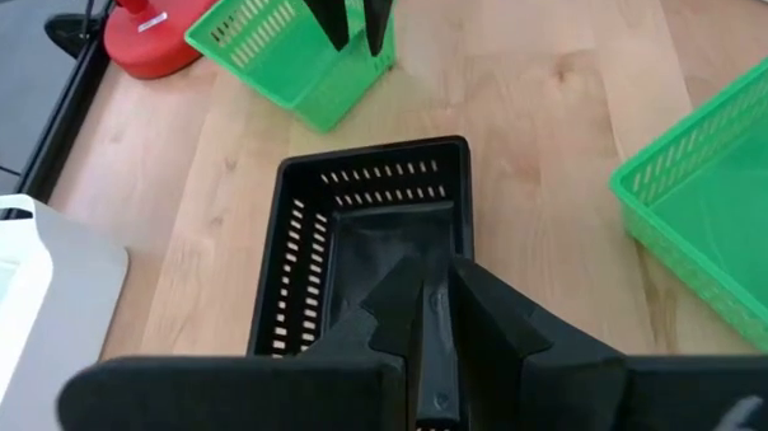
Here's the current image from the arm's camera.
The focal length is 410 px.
Query: If the gripper moves 23 centimetres in the direction it points, is it still short of the green basket near 706,188, or not?
Options: No | Yes
Result: No
Query: how far is the green basket near 706,188 off the gripper centerline, left or right?
Options: right: 16.3 centimetres | left: 16.3 centimetres
Result: right: 16.3 centimetres
Query: The gripper must shift which way to line up with the black basket near 373,201, left or right?
Options: left | right
Result: left
Query: what's the forward distance to the black basket near 373,201 from the fingertips along the tool axis
Options: 44.4 centimetres | 26.6 centimetres | 9.5 centimetres | 15.9 centimetres
Result: 15.9 centimetres
